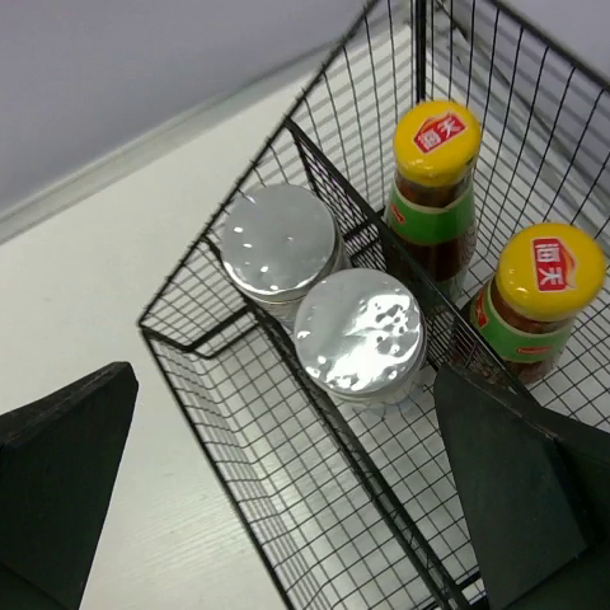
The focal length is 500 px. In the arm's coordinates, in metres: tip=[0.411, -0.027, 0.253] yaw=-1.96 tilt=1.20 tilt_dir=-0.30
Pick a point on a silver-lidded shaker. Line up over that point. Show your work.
Silver-lidded shaker: pixel (281, 244)
Going straight down, the gripper lands at: (368, 435)
Offset right in the picture: about -0.017 m
Offset up in the picture: about 0.074 m
Picture right, in the arm's axes = (cos(yaw), sin(yaw)) = (cos(-1.96), sin(-1.96)) = (-0.379, -0.925)
Picture up, in the arm's axes = (-sin(yaw), cos(yaw)) = (0.925, -0.379)
Move = offset right * picture right + offset up * picture up = -0.017 * (-0.379, -0.925) + 0.074 * (0.925, -0.379) = (0.075, -0.012) m
New position = tip + move = (0.411, -0.027) + (0.075, -0.012) = (0.486, -0.039) m
Length of the move = sqrt(0.075^2 + (-0.012)^2) = 0.076 m
Lined up before moving (within 0.02 m)? 0.076 >= 0.02, so no
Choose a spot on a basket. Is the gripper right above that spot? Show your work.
Basket: pixel (343, 496)
Going straight down, the gripper lands at: (368, 435)
Offset right in the picture: about -0.021 m
Offset up in the picture: about -0.043 m
Picture right, in the arm's axes = (cos(yaw), sin(yaw)) = (cos(-1.96), sin(-1.96)) = (-0.379, -0.925)
Picture up, in the arm's axes = (-sin(yaw), cos(yaw)) = (0.925, -0.379)
Move = offset right * picture right + offset up * picture up = -0.021 * (-0.379, -0.925) + (-0.043) * (0.925, -0.379) = (-0.032, 0.036) m
New position = tip + move = (0.411, -0.027) + (-0.032, 0.036) = (0.379, 0.009) m
Length of the move = sqrt((-0.032)^2 + 0.036^2) = 0.048 m
Lined up (within 0.02 m)? 0.048 >= 0.02, so no
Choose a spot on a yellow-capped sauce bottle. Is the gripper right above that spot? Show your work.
Yellow-capped sauce bottle: pixel (436, 139)
Going straight down, the gripper lands at: (368, 435)
Offset right in the picture: about 0.054 m
Offset up in the picture: about 0.090 m
Picture right, in the arm's axes = (cos(yaw), sin(yaw)) = (cos(-1.96), sin(-1.96)) = (-0.379, -0.925)
Picture up, in the arm's axes = (-sin(yaw), cos(yaw)) = (0.925, -0.379)
Move = offset right * picture right + offset up * picture up = 0.054 * (-0.379, -0.925) + 0.090 * (0.925, -0.379) = (0.063, -0.084) m
New position = tip + move = (0.411, -0.027) + (0.063, -0.084) = (0.474, -0.111) m
Length of the move = sqrt(0.063^2 + (-0.084)^2) = 0.105 m
Lined up (within 0.02 m)? 0.105 >= 0.02, so no
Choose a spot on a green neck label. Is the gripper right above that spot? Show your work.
Green neck label: pixel (516, 346)
Going straight down, the gripper lands at: (368, 435)
Offset right in the picture: about 0.079 m
Offset up in the picture: about 0.019 m
Picture right, in the arm's axes = (cos(yaw), sin(yaw)) = (cos(-1.96), sin(-1.96)) = (-0.379, -0.925)
Picture up, in the arm's axes = (-sin(yaw), cos(yaw)) = (0.925, -0.379)
Move = offset right * picture right + offset up * picture up = 0.079 * (-0.379, -0.925) + 0.019 * (0.925, -0.379) = (-0.012, -0.080) m
New position = tip + move = (0.411, -0.027) + (-0.012, -0.080) = (0.399, -0.107) m
Length of the move = sqrt((-0.012)^2 + (-0.080)^2) = 0.081 m
Lined up (within 0.02 m)? 0.081 >= 0.02, so no
